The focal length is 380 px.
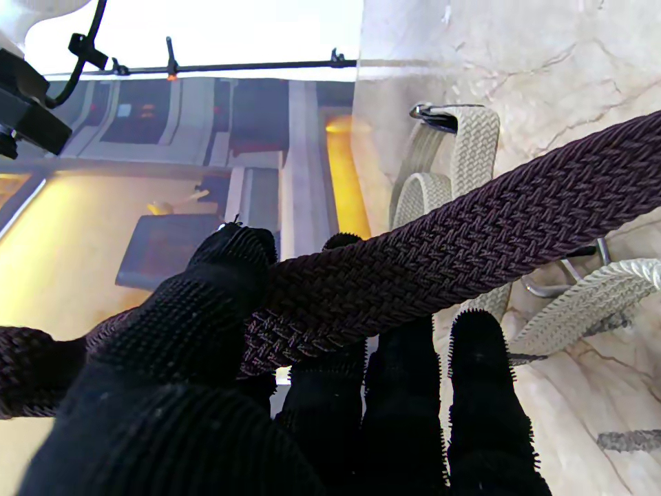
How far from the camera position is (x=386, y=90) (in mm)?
590

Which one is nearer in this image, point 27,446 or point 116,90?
point 27,446

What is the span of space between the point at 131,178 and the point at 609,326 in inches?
30.85

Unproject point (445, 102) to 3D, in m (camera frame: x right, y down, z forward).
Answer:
(0.111, -0.141, 0.377)

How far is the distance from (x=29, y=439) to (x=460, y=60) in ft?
1.92

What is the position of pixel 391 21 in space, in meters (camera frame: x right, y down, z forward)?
(0.086, -0.323, 0.554)

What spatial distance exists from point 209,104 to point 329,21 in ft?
1.18

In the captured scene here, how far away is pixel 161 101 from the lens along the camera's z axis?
930mm

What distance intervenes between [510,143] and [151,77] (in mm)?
994

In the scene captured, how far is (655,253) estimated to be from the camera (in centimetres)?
16.8

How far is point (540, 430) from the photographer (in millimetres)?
243

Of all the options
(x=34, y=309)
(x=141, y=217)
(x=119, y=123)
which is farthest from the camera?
(x=119, y=123)

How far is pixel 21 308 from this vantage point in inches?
19.69

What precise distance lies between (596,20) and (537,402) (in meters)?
0.22

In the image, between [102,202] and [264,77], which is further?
[264,77]

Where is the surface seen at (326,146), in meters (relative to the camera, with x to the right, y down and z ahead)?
(-0.012, -0.234, 0.884)

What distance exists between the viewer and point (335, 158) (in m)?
0.86

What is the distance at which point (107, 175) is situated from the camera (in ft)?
2.41

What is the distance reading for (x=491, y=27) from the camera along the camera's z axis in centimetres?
29.1

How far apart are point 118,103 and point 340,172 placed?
0.59m

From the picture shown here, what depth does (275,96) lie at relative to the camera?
956mm

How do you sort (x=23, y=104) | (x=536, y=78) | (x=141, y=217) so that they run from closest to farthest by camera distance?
(x=23, y=104), (x=536, y=78), (x=141, y=217)

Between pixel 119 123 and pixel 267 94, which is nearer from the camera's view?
pixel 119 123
